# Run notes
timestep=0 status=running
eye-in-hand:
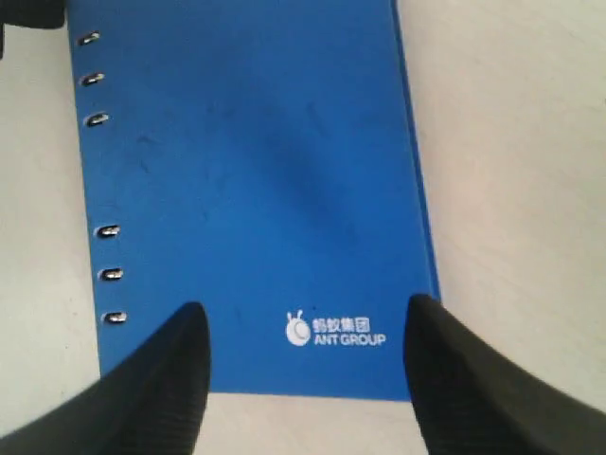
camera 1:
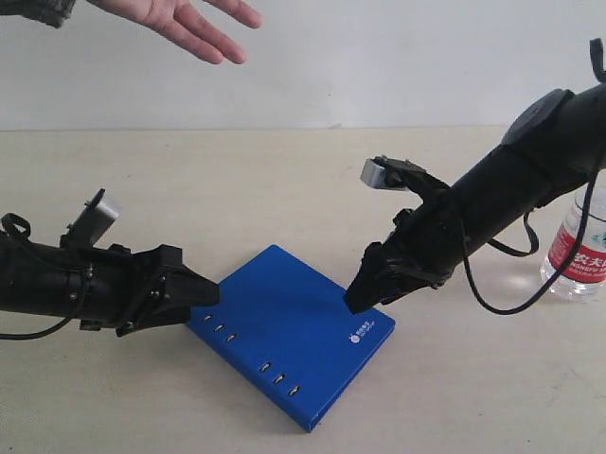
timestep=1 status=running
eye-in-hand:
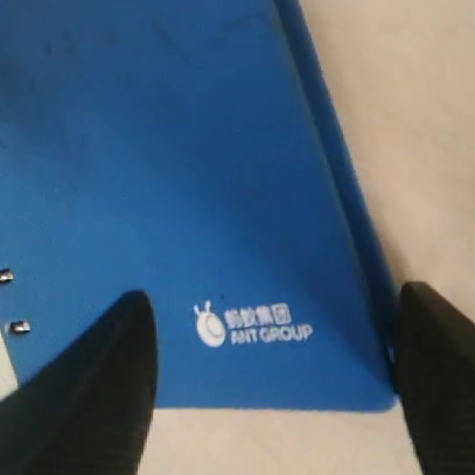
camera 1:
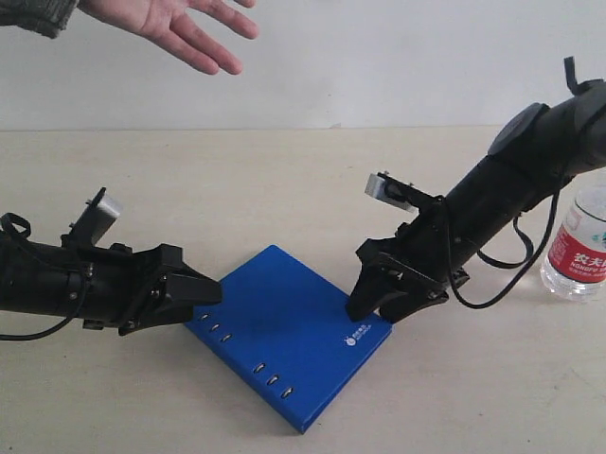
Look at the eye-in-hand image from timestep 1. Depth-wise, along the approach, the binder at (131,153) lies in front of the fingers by 41 millimetres.
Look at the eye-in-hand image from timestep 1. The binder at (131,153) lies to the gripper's left.
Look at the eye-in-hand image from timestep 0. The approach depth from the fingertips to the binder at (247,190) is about 63 millimetres.
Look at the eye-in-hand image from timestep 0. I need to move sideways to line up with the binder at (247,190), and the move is 19 millimetres to the left.
